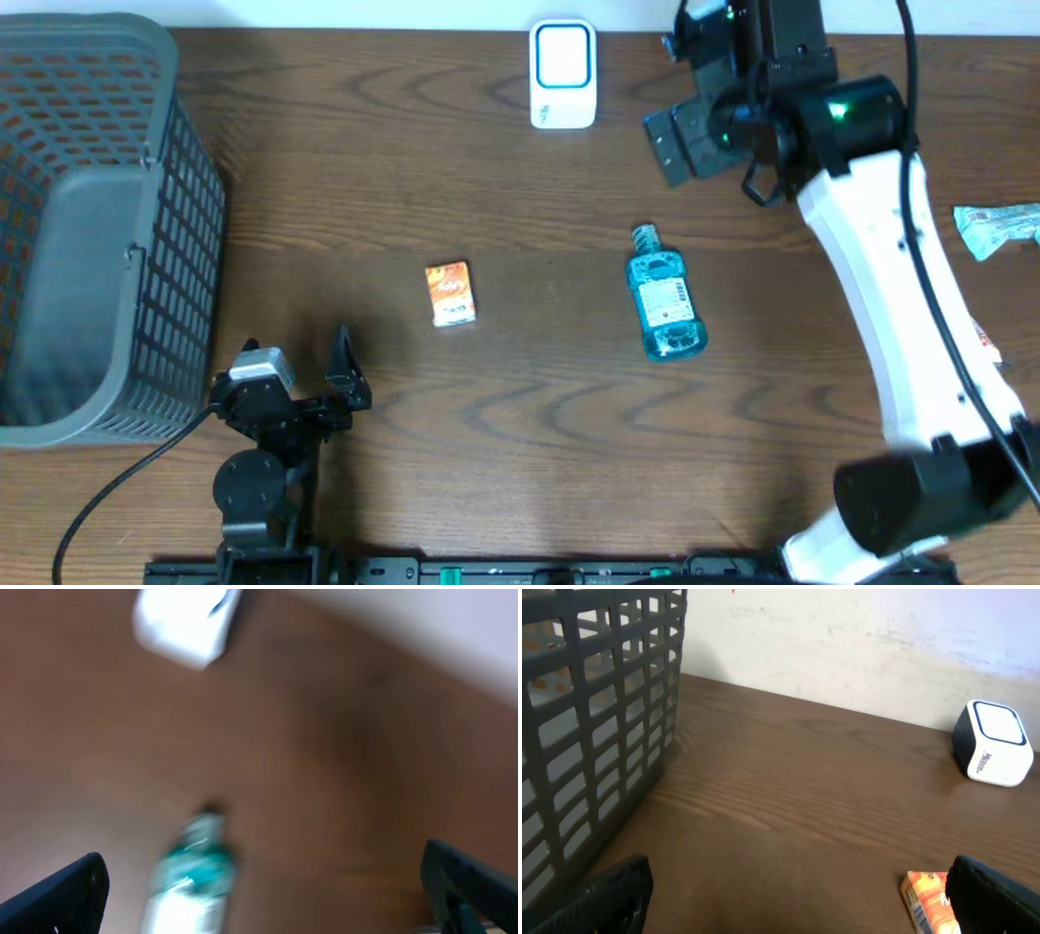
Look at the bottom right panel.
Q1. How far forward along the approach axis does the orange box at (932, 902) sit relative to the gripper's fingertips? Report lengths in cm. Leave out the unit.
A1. 10.2

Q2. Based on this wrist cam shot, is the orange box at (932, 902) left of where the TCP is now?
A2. no

